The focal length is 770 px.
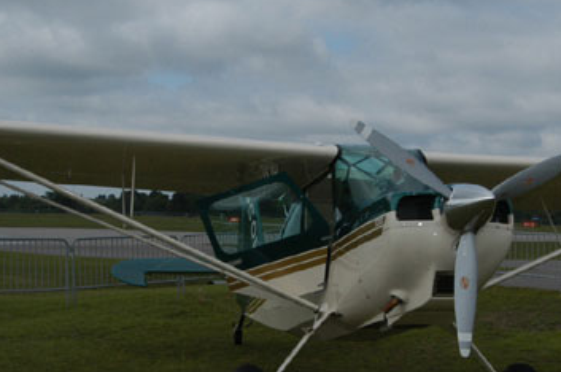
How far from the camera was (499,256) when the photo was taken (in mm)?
5314

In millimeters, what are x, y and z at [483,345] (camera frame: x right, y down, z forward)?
(2691, 2110, 9845)

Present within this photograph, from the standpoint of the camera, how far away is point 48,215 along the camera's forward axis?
78194 millimetres

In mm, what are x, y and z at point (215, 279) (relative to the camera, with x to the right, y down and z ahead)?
(-1241, 1788, 14731)

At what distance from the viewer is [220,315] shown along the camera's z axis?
41.4 ft

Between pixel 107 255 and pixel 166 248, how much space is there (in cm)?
2251

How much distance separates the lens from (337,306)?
598cm

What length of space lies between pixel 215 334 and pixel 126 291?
483cm

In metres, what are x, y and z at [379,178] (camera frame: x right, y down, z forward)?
(0.75, -0.05, 5.78)

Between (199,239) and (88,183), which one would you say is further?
(199,239)

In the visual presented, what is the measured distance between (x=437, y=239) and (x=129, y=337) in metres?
6.54

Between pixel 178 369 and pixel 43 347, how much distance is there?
2.29m

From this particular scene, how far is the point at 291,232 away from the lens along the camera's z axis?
671cm

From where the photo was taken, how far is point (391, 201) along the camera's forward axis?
5285 millimetres

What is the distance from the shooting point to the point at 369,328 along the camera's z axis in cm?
594

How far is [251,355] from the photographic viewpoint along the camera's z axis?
9.33 m

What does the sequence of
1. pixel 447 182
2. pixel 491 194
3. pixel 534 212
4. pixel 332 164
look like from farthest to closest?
pixel 534 212 → pixel 447 182 → pixel 332 164 → pixel 491 194

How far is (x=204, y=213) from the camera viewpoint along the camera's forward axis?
25.7 feet

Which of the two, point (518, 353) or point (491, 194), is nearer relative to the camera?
point (491, 194)

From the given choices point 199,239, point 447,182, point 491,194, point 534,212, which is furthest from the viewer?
point 199,239

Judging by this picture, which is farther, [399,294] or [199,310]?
[199,310]

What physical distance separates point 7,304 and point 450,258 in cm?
1053

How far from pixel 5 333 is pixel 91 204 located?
5.54 m
